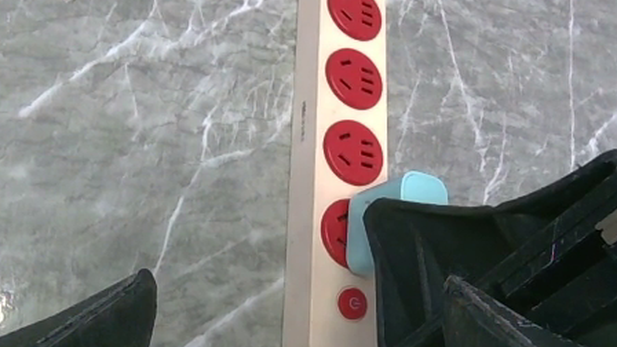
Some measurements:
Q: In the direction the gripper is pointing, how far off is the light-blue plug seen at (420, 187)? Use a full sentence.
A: To be level with the light-blue plug seen at (420, 187), the gripper must still advance 8.4 cm.
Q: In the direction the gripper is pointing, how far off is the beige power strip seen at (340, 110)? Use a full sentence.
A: To be level with the beige power strip seen at (340, 110), the gripper must still advance 14.9 cm.
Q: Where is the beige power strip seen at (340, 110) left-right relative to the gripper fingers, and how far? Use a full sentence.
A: Relative to the jaws, the side-to-side position of the beige power strip seen at (340, 110) is 1.6 cm to the right.
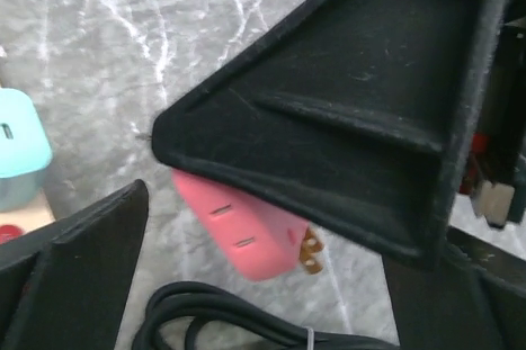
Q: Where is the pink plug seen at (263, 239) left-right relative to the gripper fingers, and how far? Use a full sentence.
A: Relative to the jaws, the side-to-side position of the pink plug seen at (263, 239) is 0.2 cm to the right.
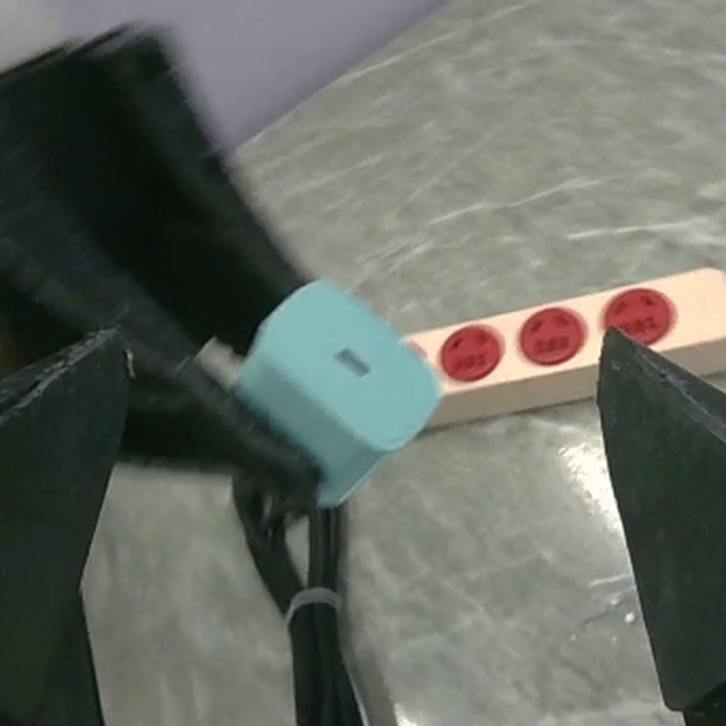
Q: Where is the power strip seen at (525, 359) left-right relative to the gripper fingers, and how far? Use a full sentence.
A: Relative to the jaws, the side-to-side position of the power strip seen at (525, 359) is 7.6 cm to the right.
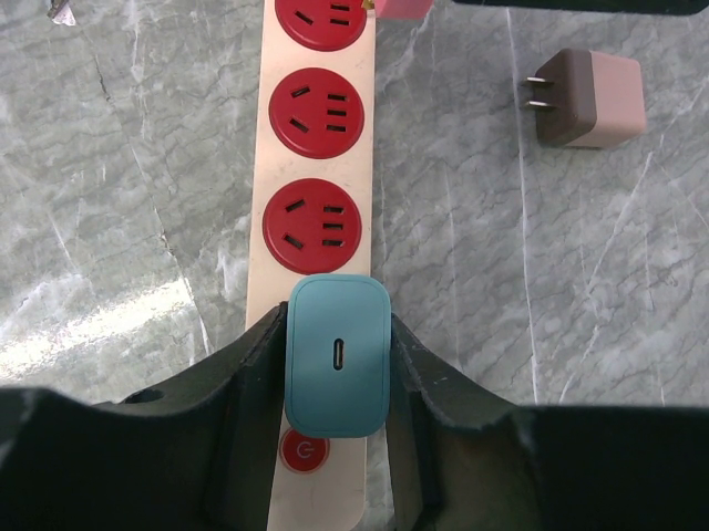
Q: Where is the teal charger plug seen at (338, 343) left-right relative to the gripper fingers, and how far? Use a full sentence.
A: Relative to the jaws, the side-to-side position of the teal charger plug seen at (338, 343) is 0.2 cm to the right.
